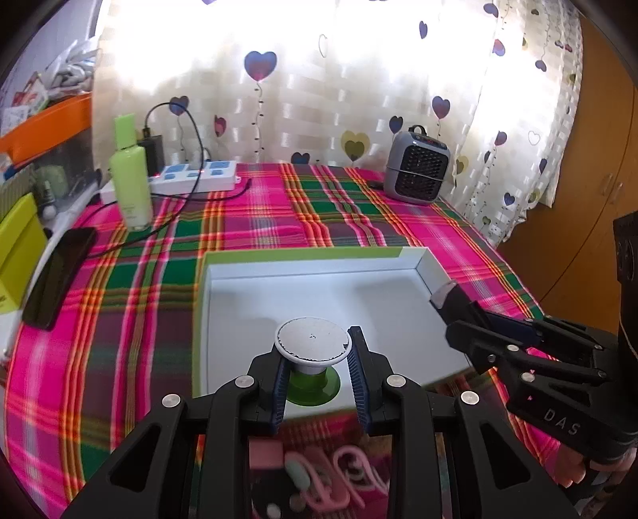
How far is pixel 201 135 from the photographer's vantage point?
416 mm

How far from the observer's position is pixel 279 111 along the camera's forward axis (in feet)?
1.356

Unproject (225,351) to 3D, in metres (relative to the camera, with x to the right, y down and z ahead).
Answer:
(-0.073, 0.063, 0.177)

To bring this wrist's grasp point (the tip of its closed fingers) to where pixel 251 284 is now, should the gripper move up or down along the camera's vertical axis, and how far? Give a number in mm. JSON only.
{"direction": "up", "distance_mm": 22}

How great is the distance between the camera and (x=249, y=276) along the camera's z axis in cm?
23.3

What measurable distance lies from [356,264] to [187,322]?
0.176m

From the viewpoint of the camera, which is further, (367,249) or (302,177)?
(302,177)

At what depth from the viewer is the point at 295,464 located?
111mm

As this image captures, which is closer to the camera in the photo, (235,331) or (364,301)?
(235,331)

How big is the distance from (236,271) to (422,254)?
0.206m

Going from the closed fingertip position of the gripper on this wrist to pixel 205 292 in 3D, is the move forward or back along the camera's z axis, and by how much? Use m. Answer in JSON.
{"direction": "forward", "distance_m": 0.064}

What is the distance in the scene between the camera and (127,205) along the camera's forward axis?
0.229 m

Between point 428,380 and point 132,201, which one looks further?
point 132,201

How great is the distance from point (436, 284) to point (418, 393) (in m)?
0.209

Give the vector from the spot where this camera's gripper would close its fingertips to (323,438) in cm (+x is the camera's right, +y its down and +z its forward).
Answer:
(0.4, 8.2, 1.2)

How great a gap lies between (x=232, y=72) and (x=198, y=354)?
0.469 metres

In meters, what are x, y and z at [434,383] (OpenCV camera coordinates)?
(0.101, 0.098, 0.181)

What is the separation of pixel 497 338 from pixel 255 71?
1.669ft

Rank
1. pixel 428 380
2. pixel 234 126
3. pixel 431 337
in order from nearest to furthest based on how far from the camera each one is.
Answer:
pixel 428 380
pixel 431 337
pixel 234 126

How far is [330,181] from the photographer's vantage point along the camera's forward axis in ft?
1.440

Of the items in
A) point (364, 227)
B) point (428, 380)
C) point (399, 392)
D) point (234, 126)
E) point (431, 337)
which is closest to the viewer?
point (399, 392)

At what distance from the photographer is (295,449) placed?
13.4 cm

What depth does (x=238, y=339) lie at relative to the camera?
0.187 metres

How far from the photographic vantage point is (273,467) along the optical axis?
109 mm

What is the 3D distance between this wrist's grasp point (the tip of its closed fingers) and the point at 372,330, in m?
0.101

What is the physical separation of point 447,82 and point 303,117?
399 mm

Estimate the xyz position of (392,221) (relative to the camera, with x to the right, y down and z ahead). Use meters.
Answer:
(0.116, -0.078, 0.367)
